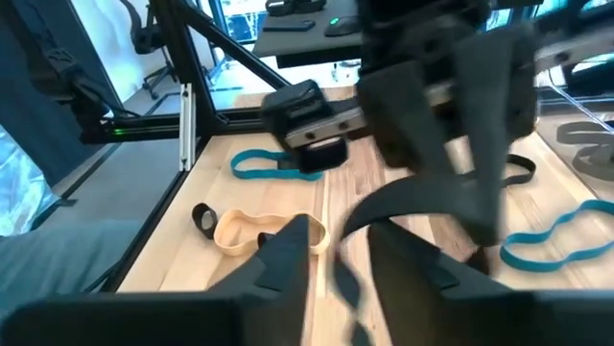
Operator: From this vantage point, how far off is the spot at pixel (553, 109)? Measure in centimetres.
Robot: Maybe 45.6 centimetres.
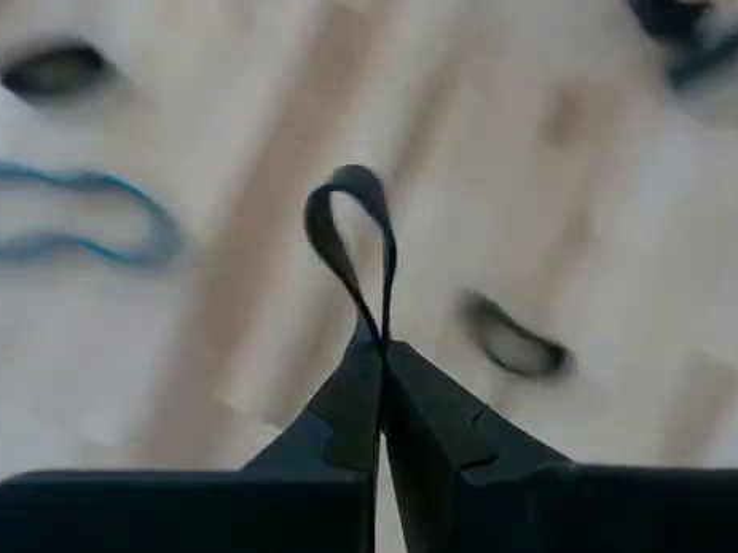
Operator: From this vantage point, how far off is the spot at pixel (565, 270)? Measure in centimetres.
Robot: Maybe 29.3 centimetres.
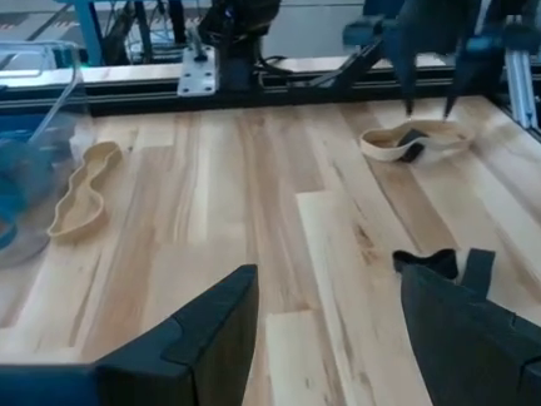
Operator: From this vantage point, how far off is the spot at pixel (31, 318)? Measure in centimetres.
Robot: Maybe 30.3 centimetres.
